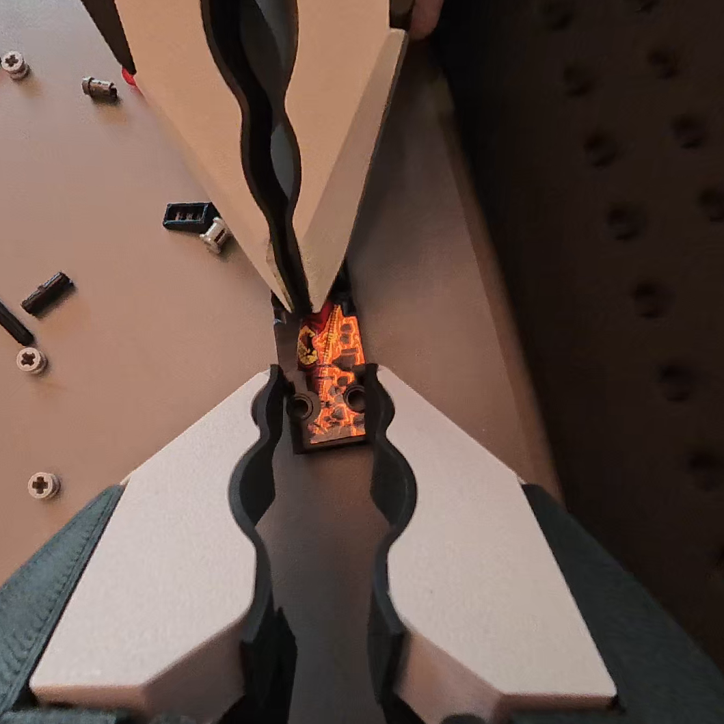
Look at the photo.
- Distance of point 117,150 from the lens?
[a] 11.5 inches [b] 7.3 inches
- [b]
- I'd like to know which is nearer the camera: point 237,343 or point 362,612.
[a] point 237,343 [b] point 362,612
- [b]
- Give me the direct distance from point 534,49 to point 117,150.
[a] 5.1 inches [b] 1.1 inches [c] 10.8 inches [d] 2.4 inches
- [a]
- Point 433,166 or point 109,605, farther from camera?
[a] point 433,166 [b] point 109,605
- [a]
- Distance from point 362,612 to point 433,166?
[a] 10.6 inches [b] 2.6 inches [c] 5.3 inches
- [c]
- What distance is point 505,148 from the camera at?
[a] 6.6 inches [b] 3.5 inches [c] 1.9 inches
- [a]
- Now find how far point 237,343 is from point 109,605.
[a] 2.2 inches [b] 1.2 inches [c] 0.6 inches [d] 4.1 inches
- [d]
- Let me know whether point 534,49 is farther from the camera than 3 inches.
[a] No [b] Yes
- [b]
